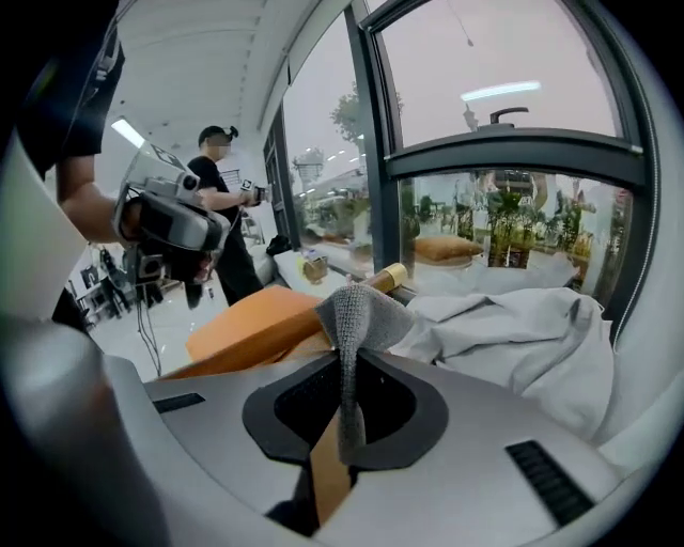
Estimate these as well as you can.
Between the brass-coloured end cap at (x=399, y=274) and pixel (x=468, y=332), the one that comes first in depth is the brass-coloured end cap at (x=399, y=274).
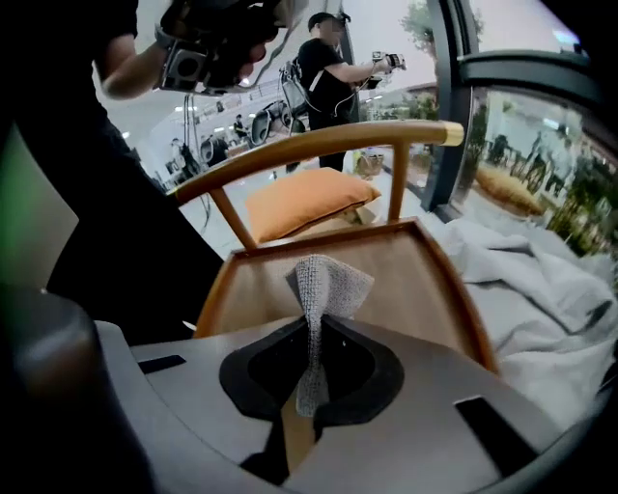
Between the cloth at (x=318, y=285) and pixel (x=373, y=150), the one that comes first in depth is the cloth at (x=318, y=285).
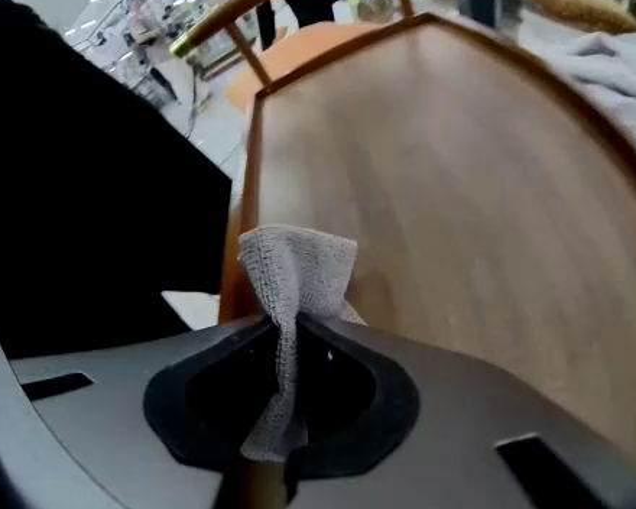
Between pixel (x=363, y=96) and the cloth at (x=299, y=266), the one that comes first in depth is the cloth at (x=299, y=266).
